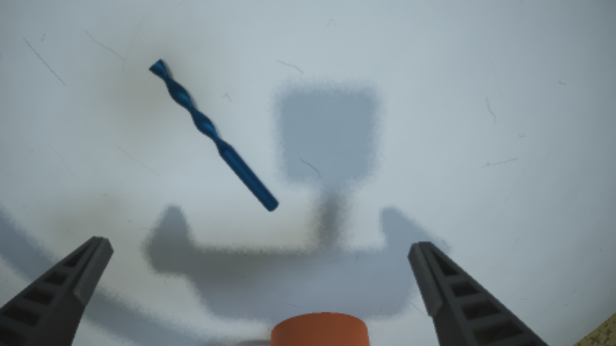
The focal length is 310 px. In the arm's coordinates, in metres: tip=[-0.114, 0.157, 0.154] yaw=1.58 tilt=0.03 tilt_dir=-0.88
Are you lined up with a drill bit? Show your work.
Drill bit: pixel (221, 144)
Going straight down, the gripper lands at: (266, 162)
Offset right in the image ≈ -0.019 m
Offset up in the image ≈ 0.011 m
Image right, in the arm's axes = (cos(yaw), sin(yaw)) = (cos(1.58), sin(1.58)) = (-0.009, 1.000)
Image up, in the arm's axes = (-sin(yaw), cos(yaw)) = (-1.000, -0.009)
Move = offset right · image right + offset up · image up = -0.019 · (-0.009, 1.000) + 0.011 · (-1.000, -0.009) = (-0.011, -0.019) m
New position = tip + move = (-0.114, 0.157) + (-0.011, -0.019) = (-0.125, 0.138) m
Distance to move = √((-0.011)² + (-0.019)²) = 0.022 m
Lined up (within 0.02 m)? 0.022 ≥ 0.02, so no
